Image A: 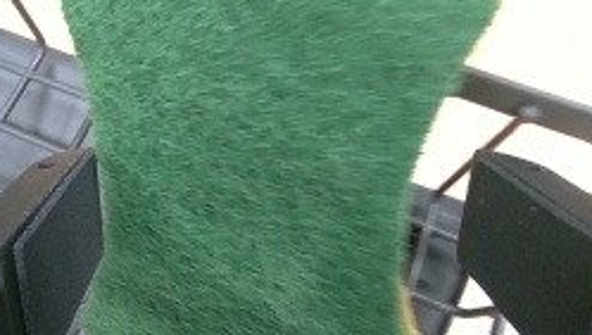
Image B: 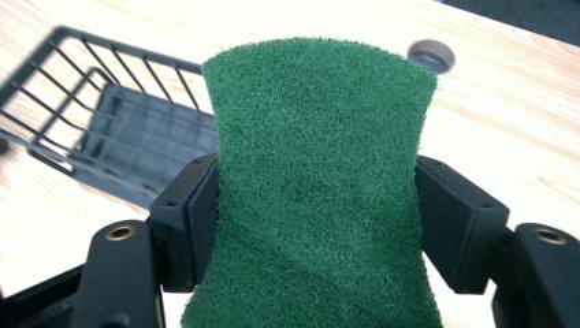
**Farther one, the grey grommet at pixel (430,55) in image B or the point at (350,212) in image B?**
grey grommet at pixel (430,55) in image B

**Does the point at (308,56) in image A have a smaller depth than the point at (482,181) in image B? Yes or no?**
yes

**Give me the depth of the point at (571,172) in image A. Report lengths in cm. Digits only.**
21.9

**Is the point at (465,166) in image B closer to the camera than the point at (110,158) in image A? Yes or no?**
no

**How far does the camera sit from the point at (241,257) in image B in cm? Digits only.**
8.0

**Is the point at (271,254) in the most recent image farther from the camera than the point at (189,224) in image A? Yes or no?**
no

